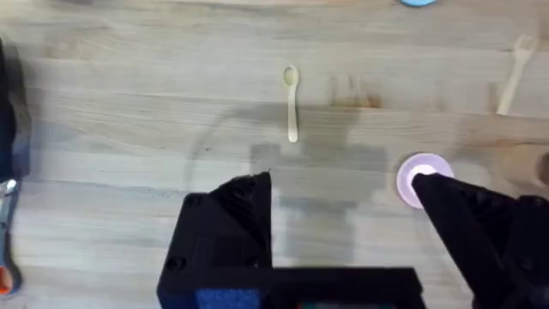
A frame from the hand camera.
Q1. How much distance separates the camera from the spot at <347, 159>?
[1] 46 cm [2] 143 cm [3] 81 cm
A1. [1]

Q2. From the camera, how far is the spot at <19, 76>?
[1] 47 cm [2] 81 cm
A2. [1]

Q3. I want to know how far the spot at <72, 243> is from the camera.
[1] 49 cm [2] 32 cm
A3. [1]

Q4. i need the depth for the spot at <503, 118>
[1] 75 cm [2] 15 cm [3] 26 cm [4] 44 cm
A4. [4]

Q5. Please report the distance between the lens and the spot at <399, 218>.
[1] 20 cm [2] 30 cm [3] 13 cm [4] 46 cm
A5. [4]

Q6. What's the distance from my viewpoint to the spot at <52, 60>?
[1] 47 cm [2] 95 cm [3] 23 cm
A6. [1]

Q7. Roughly how far is the spot at <347, 159> from the spot at <19, 76> in the actual scene?
[1] 220 cm [2] 24 cm [3] 51 cm [4] 106 cm
A7. [3]

